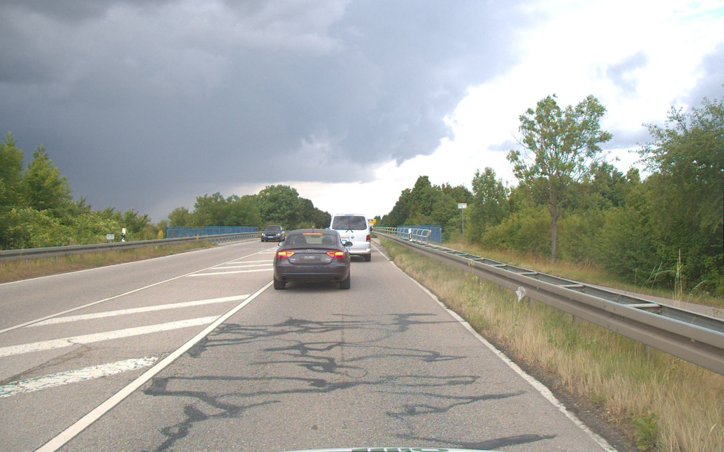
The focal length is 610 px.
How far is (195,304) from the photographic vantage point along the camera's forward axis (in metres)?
11.8

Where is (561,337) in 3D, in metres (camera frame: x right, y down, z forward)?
(2.26, 1.29, 7.12)

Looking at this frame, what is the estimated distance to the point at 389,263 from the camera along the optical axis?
24.7 m

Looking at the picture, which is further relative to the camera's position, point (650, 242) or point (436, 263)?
point (436, 263)

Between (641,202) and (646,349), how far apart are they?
9.24m

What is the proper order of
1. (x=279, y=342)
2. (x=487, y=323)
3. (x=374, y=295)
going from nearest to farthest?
(x=279, y=342) < (x=487, y=323) < (x=374, y=295)

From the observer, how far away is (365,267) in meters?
22.6

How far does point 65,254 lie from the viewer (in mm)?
20645

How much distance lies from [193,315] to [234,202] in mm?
63013

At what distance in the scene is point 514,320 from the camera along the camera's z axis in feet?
27.3

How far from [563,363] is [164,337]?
17.1 ft

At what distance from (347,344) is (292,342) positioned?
0.74m

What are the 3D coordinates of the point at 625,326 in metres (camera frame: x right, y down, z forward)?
(2.53, 0.98, 5.99)

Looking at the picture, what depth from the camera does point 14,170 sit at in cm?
2214

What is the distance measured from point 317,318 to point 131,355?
140 inches

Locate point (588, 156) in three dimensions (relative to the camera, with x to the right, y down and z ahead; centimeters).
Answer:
(877, -251, 2423)

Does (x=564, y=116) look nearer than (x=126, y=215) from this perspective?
Yes

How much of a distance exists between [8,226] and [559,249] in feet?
67.6

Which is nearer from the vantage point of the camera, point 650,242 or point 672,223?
point 672,223

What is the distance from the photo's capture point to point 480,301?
10685 millimetres

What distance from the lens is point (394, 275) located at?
60.9 feet

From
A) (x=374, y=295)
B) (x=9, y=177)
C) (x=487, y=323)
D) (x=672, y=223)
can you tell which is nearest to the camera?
(x=487, y=323)

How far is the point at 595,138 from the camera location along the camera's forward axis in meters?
22.1
